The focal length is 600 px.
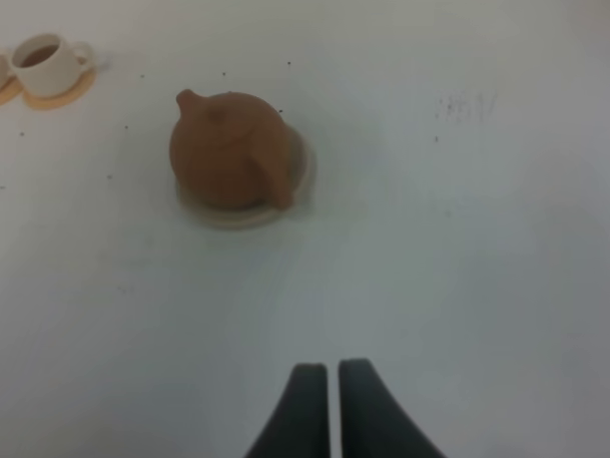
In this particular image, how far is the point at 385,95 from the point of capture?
0.51 metres

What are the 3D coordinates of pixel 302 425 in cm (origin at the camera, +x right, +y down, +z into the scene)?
(0.0, 2.9, 9.0)

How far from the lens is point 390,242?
0.41m

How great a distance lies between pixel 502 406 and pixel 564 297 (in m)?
0.08

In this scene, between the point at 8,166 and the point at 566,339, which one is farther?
the point at 8,166

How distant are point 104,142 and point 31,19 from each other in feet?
0.86

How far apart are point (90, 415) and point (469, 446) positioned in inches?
8.94

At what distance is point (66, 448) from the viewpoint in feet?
1.20

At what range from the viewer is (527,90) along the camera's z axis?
18.75 inches

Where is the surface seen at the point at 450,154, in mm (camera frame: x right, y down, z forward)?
(108, -55, 452)

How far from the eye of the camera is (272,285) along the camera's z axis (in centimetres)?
41.0

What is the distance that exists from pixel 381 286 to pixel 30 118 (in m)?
0.39

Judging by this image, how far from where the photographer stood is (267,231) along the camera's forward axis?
17.37 inches

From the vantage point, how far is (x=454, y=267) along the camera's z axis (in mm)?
391

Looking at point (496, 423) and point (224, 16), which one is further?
point (224, 16)

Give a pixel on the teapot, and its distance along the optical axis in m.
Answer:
(229, 147), 0.431 m

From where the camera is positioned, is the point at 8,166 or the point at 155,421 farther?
the point at 8,166

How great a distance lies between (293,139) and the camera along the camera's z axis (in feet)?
1.61
